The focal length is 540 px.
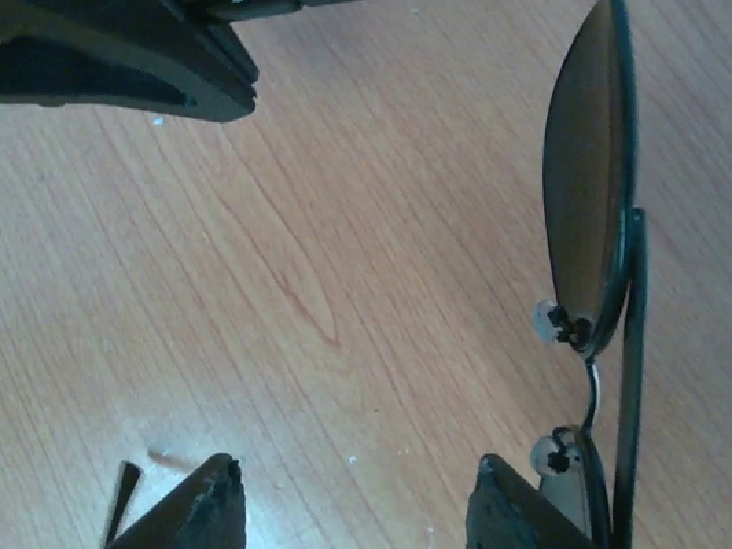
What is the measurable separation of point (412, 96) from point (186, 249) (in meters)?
0.10

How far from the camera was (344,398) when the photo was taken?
174 mm

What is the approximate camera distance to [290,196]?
187 millimetres

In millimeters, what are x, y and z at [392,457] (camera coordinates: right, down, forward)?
(8, 58, 168)

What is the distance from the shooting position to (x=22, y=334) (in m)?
0.20

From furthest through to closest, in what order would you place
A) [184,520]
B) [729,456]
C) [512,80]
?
[512,80] > [729,456] > [184,520]

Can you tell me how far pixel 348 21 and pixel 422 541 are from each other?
0.18 metres

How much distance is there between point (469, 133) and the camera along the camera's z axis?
0.18 meters

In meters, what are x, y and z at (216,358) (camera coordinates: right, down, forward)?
(-0.052, 0.029, 0.183)

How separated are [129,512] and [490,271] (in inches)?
5.82

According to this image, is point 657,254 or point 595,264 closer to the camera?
point 595,264

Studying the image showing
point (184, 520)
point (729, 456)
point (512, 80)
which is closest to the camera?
point (184, 520)

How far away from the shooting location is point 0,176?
21.1cm

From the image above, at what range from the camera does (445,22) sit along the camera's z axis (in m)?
0.19

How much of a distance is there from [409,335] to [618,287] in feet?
0.32

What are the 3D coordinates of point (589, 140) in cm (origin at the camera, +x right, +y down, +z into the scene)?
(3.6, -2.1, 8.7)

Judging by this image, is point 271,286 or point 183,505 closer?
point 183,505

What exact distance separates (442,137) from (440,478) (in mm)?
109

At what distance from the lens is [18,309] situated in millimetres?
200

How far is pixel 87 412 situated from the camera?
7.44 inches

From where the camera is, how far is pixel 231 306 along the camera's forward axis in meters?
0.18

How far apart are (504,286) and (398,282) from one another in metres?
0.03
